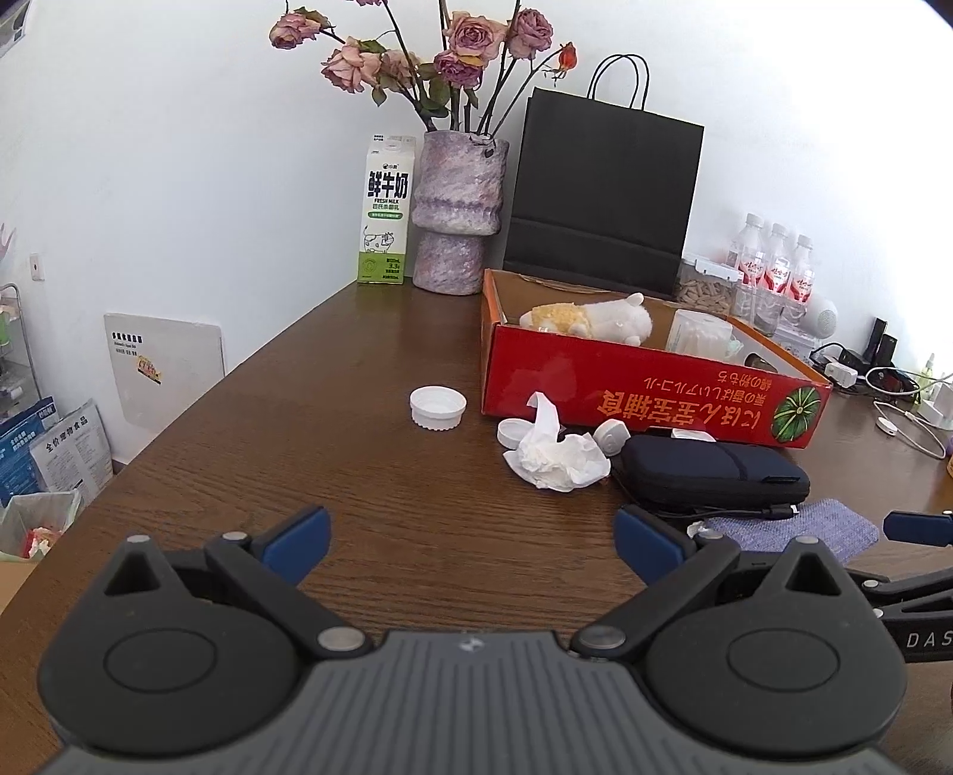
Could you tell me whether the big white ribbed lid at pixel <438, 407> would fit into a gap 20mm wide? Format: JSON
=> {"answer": false}
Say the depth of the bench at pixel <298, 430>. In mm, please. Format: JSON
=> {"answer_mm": 298}
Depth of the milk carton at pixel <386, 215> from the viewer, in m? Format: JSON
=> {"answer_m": 0.615}
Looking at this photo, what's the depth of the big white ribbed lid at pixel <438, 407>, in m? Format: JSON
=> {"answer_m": 0.319}
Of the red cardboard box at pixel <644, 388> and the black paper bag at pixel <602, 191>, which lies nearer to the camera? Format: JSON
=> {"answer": "red cardboard box"}
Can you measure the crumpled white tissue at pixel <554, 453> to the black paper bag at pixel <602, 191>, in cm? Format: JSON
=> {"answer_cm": 45.3}
